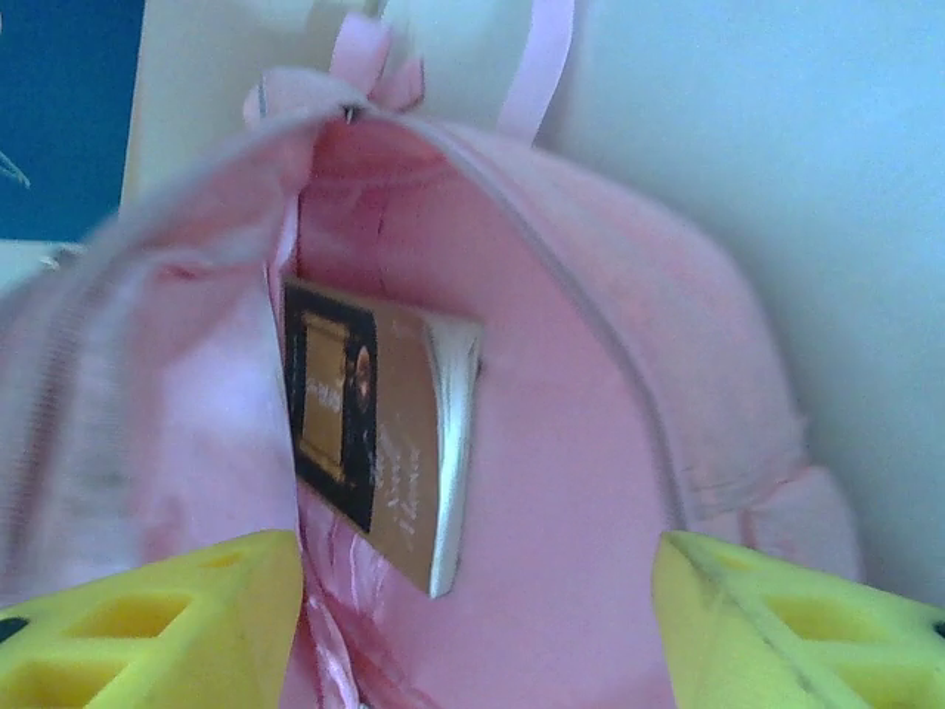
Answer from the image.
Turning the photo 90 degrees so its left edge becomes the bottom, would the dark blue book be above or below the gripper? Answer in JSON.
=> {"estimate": "below"}
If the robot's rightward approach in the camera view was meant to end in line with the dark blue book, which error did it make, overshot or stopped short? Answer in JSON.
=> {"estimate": "overshot"}
